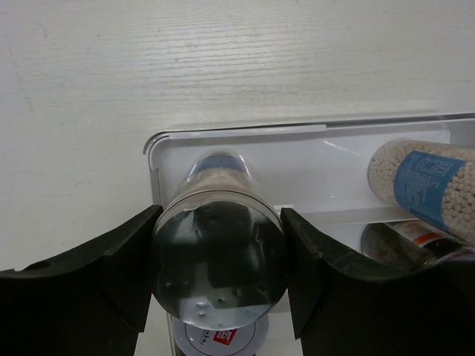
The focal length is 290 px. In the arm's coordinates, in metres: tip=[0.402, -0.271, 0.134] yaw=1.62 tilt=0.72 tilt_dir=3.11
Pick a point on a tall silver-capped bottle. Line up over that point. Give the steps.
Tall silver-capped bottle: pixel (218, 256)
Where the gripper would land: (221, 213)
Error right in the picture ≈ -0.002 m
Error up in the picture ≈ -0.005 m
Picture right, in the arm's axes = (cos(yaw), sin(yaw)) = (cos(1.62), sin(1.62)) = (-0.049, 0.999)
Picture up, in the arm's axes = (-sin(yaw), cos(yaw)) = (-0.999, -0.049)
Move = error right · picture right + error up · picture up = -0.002 · (-0.049, 0.999) + (-0.005) · (-0.999, -0.049) = (0.005, -0.002) m
New position = tip + move = (0.402, -0.271) + (0.005, -0.002) = (0.407, -0.273) m
Length of the move = √(0.005² + (-0.002)²) = 0.005 m
Lined up before moving (within 0.02 m)? 0.005 < 0.02, so yes
